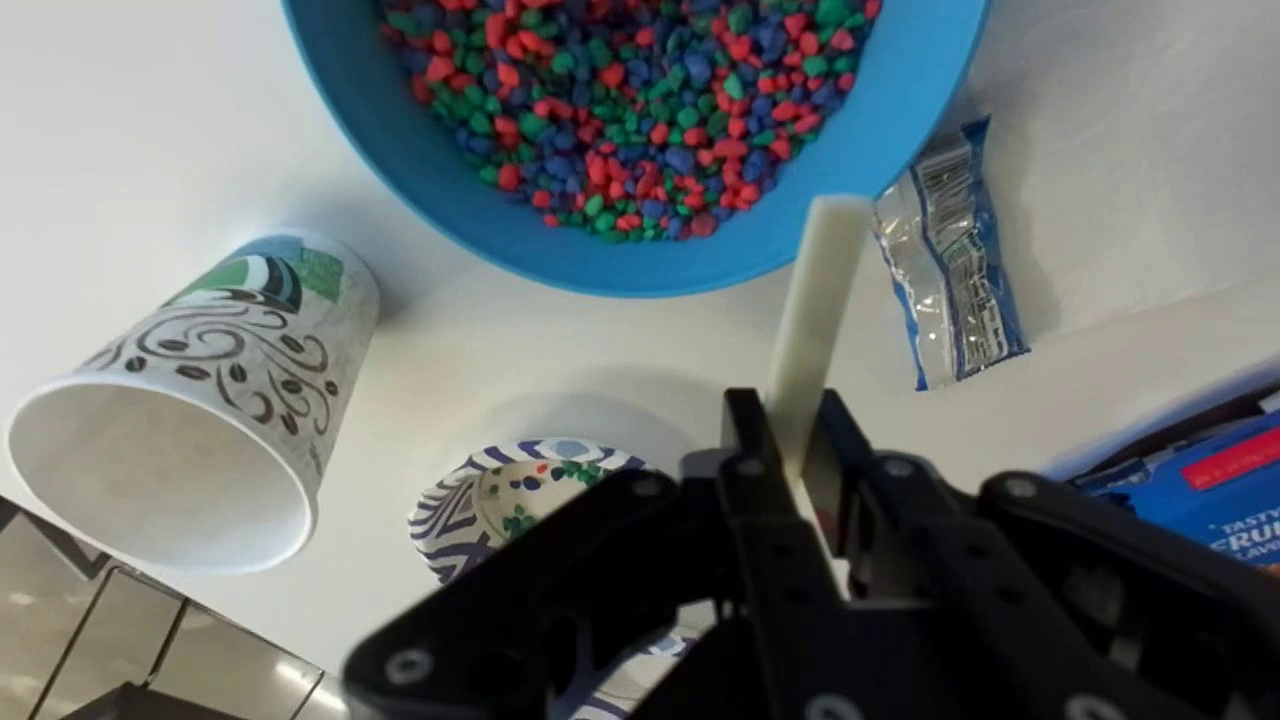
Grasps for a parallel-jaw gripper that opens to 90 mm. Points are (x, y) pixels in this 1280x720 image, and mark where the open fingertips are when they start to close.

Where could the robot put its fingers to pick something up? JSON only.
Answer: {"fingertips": [[414, 454], [491, 478]]}

